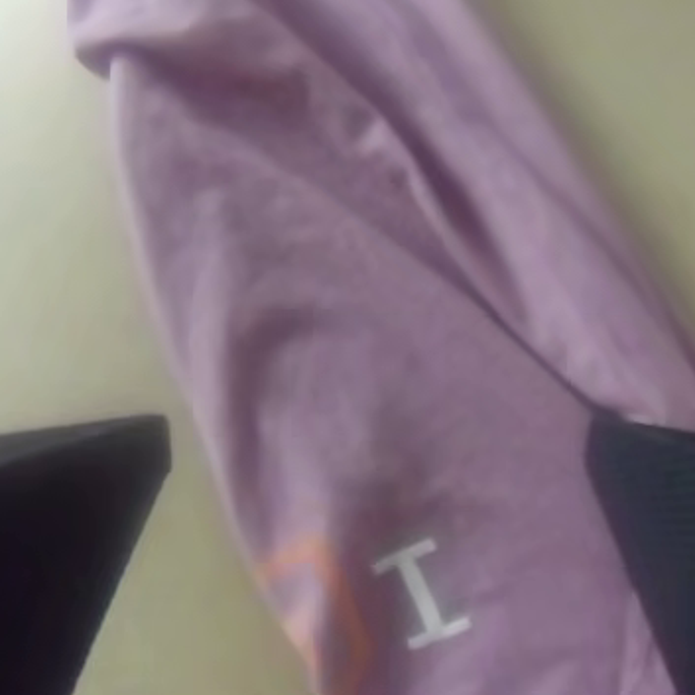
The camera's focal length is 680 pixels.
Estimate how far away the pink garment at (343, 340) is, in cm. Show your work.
Physical size ≈ 14.4 cm
Opposite edges: (189, 398), (624, 235)
Size in pixels = √((624 − 189)² + (398 − 235)²) = 465 px
Distance from the camera = focal length × physical size / size in pixels = 680 × 14.4 / 465 = 21.1 cm
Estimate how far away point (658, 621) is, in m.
0.083
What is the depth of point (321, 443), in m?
0.183
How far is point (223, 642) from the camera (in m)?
0.170
